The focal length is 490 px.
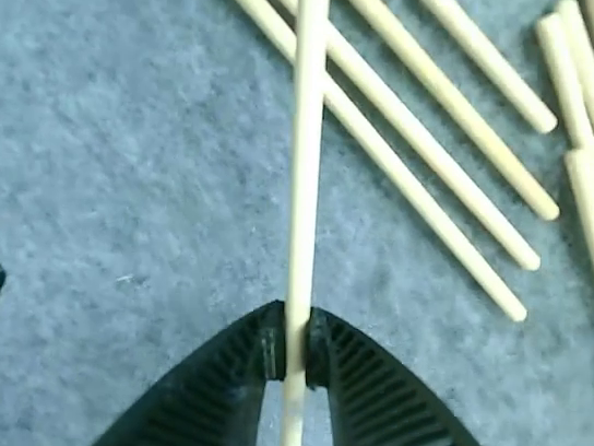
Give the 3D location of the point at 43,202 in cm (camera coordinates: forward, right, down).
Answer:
(15.0, -7.4, -0.6)

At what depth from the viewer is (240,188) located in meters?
0.145

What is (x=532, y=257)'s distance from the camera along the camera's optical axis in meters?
0.140

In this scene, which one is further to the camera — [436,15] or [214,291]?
[214,291]

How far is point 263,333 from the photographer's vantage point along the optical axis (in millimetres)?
113

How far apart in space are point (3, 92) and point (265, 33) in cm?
7.5

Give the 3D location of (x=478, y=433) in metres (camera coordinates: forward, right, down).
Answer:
(0.167, 0.063, 0.073)

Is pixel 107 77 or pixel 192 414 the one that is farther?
pixel 107 77

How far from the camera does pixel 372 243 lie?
14.8 cm

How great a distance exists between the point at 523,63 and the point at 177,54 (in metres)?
0.094

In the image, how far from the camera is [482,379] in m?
0.160

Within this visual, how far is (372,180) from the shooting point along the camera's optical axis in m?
0.142

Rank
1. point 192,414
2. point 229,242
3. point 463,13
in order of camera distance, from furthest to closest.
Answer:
point 229,242 → point 463,13 → point 192,414

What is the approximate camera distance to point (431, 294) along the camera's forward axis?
0.498 ft

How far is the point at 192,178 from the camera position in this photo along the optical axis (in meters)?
0.145

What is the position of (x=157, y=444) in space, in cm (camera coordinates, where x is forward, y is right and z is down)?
(8.1, -2.2, 3.6)

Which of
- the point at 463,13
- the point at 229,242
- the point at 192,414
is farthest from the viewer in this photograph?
the point at 229,242

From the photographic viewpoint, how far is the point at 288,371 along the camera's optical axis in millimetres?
126

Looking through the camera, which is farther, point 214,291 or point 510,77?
point 214,291

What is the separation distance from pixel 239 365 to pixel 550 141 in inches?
4.11

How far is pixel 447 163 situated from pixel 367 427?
78 millimetres

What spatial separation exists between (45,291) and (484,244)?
0.136 m

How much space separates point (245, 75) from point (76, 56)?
0.149 feet
